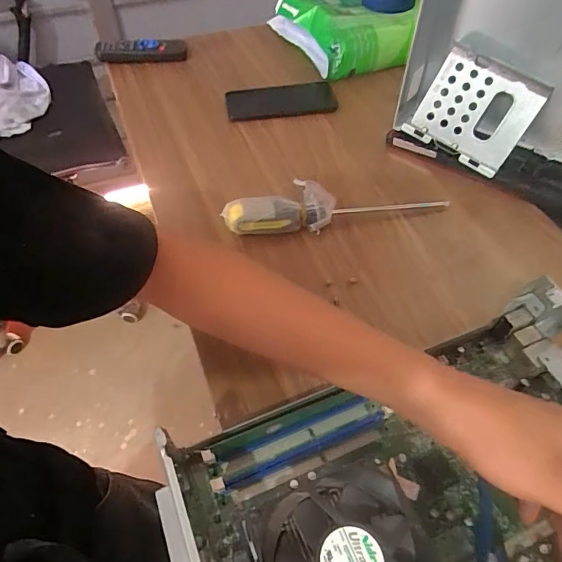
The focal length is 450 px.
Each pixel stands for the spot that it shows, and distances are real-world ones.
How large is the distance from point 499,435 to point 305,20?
2.425 ft

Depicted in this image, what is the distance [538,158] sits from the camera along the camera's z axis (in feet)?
1.93

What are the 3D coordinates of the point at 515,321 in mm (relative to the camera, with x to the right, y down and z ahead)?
(202, 35, 385)

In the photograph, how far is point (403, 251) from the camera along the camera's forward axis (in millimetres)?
489

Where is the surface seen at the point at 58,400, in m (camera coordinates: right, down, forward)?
(-0.563, 0.304, 1.134)

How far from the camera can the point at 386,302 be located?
0.45 metres

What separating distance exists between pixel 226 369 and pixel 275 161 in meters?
0.30

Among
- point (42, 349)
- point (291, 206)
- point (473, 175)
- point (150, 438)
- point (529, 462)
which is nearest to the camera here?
point (529, 462)

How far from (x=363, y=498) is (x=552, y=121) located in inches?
20.52

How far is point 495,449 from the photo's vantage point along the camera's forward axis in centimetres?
24.7

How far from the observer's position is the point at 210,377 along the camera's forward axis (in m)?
0.39

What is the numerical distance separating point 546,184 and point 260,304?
0.43 m

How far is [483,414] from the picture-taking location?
25.0 cm

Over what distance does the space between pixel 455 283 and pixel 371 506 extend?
0.27 m

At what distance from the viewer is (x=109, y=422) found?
1.09 meters

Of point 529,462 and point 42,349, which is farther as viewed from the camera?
point 42,349

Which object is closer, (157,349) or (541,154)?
(541,154)

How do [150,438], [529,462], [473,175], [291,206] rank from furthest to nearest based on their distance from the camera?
[150,438]
[473,175]
[291,206]
[529,462]

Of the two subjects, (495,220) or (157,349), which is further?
(157,349)

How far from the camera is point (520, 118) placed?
0.54 metres

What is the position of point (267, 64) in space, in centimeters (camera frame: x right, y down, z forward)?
(-2.3, -36.0, 74.5)

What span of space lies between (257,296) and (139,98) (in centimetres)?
51.1

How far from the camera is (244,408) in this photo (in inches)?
14.84
